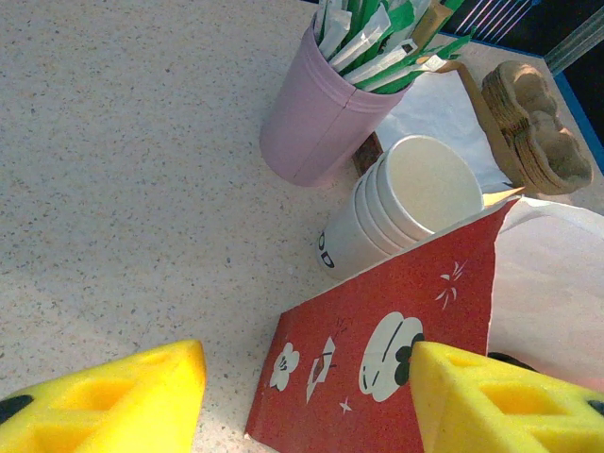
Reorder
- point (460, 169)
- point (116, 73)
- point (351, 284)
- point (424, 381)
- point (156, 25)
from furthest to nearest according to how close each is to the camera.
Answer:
point (156, 25) > point (116, 73) > point (460, 169) > point (351, 284) > point (424, 381)

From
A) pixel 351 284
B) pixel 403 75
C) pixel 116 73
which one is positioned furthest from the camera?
pixel 116 73

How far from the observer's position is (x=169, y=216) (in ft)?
1.16

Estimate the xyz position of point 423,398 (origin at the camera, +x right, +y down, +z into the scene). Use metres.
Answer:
(0.028, 0.040, 0.084)

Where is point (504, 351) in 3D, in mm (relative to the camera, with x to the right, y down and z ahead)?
(162, 100, 291)

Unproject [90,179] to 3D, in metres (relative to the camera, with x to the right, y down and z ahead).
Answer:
(-0.198, -0.043, 0.340)

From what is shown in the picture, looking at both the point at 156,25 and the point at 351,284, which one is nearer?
the point at 351,284

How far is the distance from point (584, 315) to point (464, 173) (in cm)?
12.9

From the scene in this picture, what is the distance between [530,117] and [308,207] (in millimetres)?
375

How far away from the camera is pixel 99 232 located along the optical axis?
32.6cm

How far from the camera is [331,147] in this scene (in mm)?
358

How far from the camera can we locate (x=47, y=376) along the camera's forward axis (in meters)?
0.27

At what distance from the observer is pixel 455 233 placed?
0.517 feet

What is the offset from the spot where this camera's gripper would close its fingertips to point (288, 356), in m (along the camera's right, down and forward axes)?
(-0.012, 0.066, 0.190)

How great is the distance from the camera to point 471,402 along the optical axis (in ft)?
0.20

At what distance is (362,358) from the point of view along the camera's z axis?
0.585 ft

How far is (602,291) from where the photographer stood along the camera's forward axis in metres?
0.19

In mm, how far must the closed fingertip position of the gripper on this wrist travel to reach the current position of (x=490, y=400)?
44

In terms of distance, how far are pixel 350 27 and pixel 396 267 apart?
0.18 metres

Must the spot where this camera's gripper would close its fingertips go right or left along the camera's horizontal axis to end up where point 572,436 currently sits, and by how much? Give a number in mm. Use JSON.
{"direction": "right", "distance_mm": 41}

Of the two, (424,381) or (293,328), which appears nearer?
(424,381)

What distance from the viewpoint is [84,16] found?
0.41 meters

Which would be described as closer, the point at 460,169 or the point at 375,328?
the point at 375,328

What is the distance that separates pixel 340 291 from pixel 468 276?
0.12m

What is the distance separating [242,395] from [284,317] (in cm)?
7.5

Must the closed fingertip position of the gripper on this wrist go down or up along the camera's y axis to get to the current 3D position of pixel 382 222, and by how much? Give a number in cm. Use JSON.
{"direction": "up", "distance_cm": 3.7}

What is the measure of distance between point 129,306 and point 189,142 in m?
0.18
